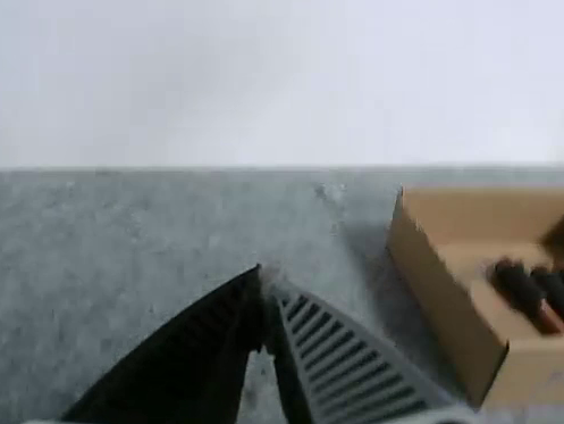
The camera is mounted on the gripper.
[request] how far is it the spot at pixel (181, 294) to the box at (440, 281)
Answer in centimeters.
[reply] My estimate is 16.1 centimetres.
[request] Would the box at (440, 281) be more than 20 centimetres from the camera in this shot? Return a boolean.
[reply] true
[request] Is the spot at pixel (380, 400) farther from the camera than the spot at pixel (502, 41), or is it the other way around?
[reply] The spot at pixel (502, 41) is farther.
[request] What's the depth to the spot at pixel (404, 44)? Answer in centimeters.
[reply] About 44.9 centimetres.
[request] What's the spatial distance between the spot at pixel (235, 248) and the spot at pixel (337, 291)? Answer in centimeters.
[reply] Around 8.1 centimetres, point to point.
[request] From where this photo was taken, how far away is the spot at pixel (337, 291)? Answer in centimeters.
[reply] It's 34.4 centimetres away.
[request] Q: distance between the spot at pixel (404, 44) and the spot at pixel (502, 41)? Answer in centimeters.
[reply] roughly 9.7 centimetres
